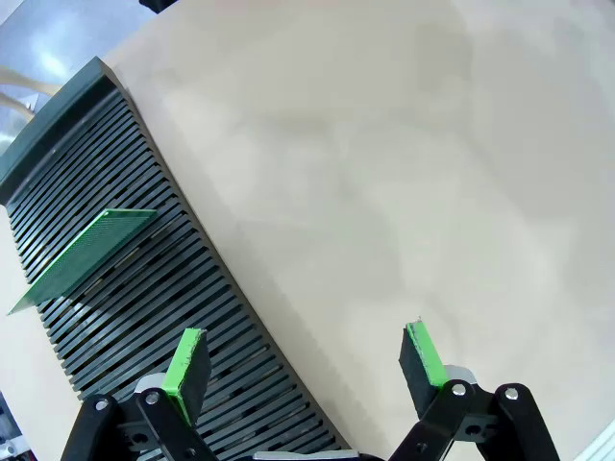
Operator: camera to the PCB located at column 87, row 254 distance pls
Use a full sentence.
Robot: The PCB located at column 87, row 254 sits 20.9 centimetres from the camera.
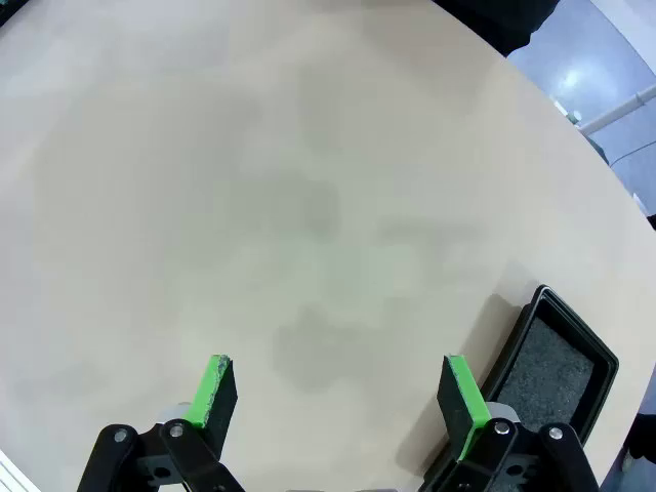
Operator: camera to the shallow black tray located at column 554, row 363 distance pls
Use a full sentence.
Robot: The shallow black tray located at column 554, row 363 sits 26.2 centimetres from the camera.
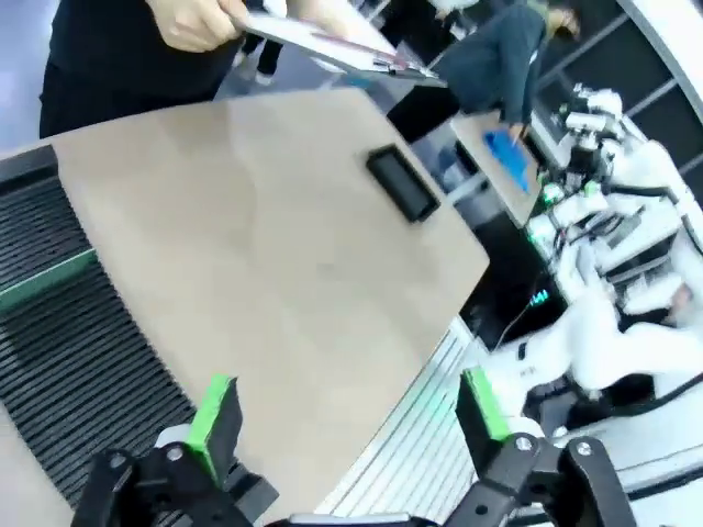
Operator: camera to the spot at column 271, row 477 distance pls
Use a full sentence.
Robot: The spot at column 271, row 477 sits 41.5 centimetres from the camera.
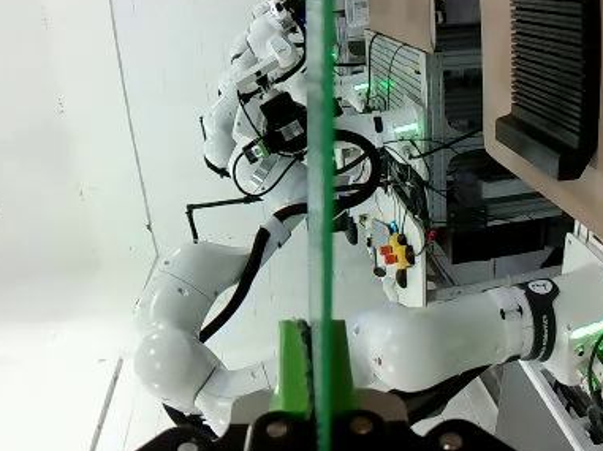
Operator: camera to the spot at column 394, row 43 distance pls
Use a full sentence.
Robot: The spot at column 394, row 43 sits 208.1 centimetres from the camera.
